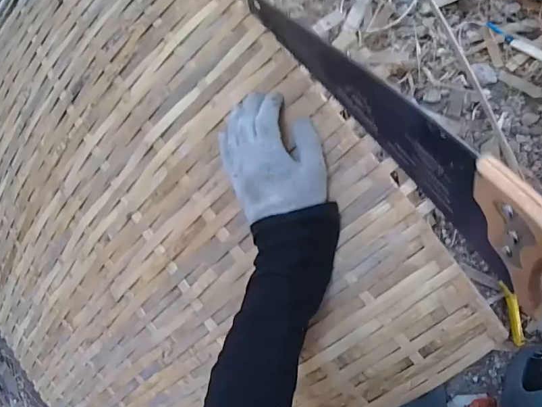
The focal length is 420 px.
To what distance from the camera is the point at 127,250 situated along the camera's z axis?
0.609m

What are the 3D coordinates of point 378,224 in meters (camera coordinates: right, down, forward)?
(0.121, 0.023, 0.455)

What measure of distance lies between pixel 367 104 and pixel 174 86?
0.284 meters

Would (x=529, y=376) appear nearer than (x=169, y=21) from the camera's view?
Yes

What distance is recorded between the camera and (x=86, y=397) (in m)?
0.733

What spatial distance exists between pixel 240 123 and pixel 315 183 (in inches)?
4.43

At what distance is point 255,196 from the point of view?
45.3cm

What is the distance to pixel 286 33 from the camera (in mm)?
458

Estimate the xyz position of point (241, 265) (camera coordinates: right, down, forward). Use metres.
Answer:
(-0.038, 0.078, 0.527)

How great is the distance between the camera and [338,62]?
15.36 inches

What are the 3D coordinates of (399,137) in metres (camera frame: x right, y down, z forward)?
(0.117, -0.062, 0.370)

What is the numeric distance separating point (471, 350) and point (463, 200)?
8.81 inches

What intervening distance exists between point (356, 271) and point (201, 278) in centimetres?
21.1

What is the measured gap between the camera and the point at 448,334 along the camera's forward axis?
1.435 ft

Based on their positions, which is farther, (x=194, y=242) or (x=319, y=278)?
(x=194, y=242)

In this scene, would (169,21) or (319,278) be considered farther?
(169,21)

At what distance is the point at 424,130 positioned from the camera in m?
0.325

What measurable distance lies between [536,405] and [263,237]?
1.378 feet

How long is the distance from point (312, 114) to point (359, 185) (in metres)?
0.099

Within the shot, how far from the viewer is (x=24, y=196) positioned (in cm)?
71.0

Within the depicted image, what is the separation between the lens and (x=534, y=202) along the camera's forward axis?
242 millimetres
